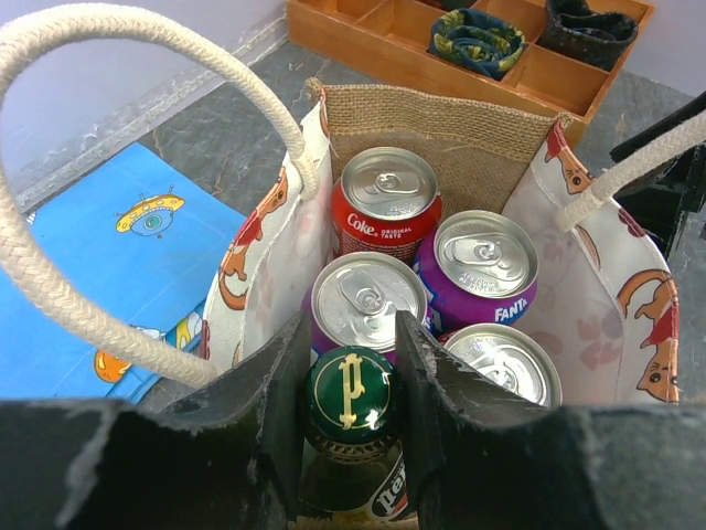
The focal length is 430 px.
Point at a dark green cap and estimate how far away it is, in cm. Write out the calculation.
Pixel: (351, 400)
Opposite edges: (351, 347), (351, 462)
Size in the image = 462 - 347 = 115 px
Real size ≈ 2.6 cm
Distance from the camera = focal length * real size / size in the image = 430 * 2.6 / 115 = 9.7 cm
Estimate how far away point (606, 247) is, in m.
0.20
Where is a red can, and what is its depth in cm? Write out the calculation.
Pixel: (386, 199)
Opposite edges: (331, 199), (441, 209)
Size in the image = sqrt((441 - 331)^2 + (209 - 199)^2) = 110 px
Real size ≈ 6.2 cm
Distance from the camera = focal length * real size / size in the image = 430 * 6.2 / 110 = 24.2 cm
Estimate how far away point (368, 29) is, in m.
0.48
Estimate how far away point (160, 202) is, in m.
0.36
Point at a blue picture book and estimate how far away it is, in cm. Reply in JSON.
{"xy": [136, 234], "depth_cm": 34.3}
